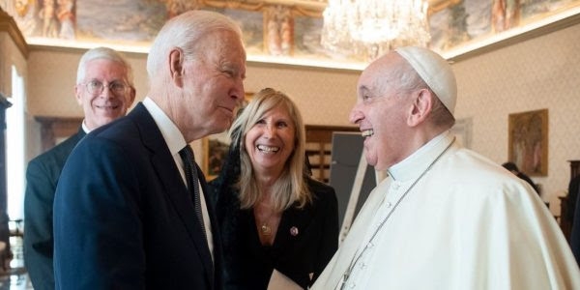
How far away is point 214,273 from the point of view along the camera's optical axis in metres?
1.63

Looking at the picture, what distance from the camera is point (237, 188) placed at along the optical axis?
269 cm

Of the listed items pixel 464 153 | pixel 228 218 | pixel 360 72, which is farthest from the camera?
pixel 360 72

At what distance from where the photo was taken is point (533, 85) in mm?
9555

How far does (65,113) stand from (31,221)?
957cm

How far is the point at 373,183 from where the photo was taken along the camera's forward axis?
527 cm

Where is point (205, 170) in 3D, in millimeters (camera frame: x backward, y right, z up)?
(-11930, -2069, -627)

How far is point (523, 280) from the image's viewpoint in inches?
64.3

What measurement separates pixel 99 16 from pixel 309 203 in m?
10.1

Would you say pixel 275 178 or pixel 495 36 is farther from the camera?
pixel 495 36

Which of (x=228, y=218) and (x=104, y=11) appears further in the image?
(x=104, y=11)

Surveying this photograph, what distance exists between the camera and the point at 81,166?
1219mm

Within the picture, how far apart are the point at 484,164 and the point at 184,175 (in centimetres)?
111

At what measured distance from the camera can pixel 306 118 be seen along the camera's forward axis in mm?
12898

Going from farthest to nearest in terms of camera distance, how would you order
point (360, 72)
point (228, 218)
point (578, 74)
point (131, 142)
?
point (360, 72) > point (578, 74) > point (228, 218) > point (131, 142)

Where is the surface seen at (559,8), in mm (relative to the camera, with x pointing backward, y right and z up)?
(-8969, 4950, 2515)

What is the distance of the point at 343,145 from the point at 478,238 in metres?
3.93

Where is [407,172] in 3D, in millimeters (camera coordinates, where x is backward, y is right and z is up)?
(-2127, 512, -120)

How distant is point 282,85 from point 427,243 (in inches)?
436

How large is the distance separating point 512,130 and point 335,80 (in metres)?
4.90

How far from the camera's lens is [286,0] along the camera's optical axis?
41.6 feet

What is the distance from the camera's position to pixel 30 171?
233 cm

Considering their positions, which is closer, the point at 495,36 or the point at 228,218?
the point at 228,218
